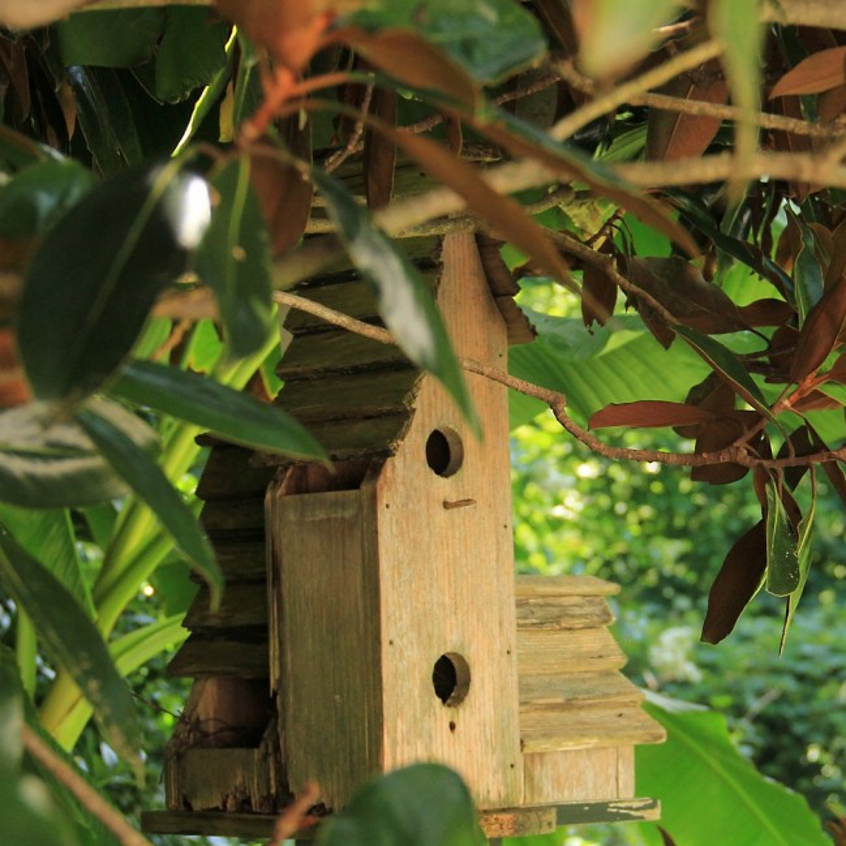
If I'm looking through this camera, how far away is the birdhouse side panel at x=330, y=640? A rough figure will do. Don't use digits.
one hundred sixty-three centimetres

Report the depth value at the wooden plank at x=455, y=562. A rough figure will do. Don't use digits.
one hundred sixty-nine centimetres

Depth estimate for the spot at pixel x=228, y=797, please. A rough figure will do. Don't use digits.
one hundred sixty-nine centimetres

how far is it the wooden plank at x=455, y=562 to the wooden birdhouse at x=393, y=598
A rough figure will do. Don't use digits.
eight centimetres

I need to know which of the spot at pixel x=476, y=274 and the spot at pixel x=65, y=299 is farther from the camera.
the spot at pixel x=476, y=274

